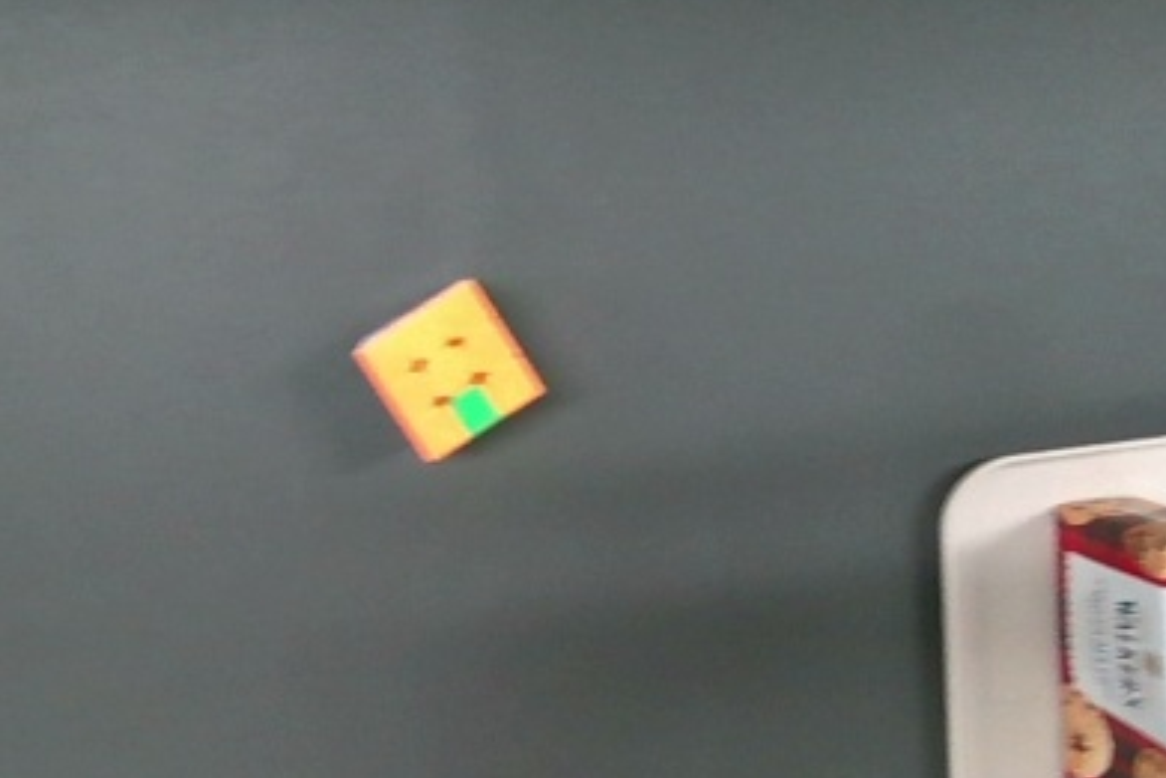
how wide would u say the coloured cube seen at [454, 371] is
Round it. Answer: 0.06 metres wide.
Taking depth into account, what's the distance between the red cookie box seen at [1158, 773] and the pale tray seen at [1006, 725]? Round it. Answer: 0.08 metres
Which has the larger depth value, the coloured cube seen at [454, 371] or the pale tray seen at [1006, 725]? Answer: The pale tray is more distant.
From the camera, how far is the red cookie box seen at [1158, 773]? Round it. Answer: Depth: 0.50 metres.
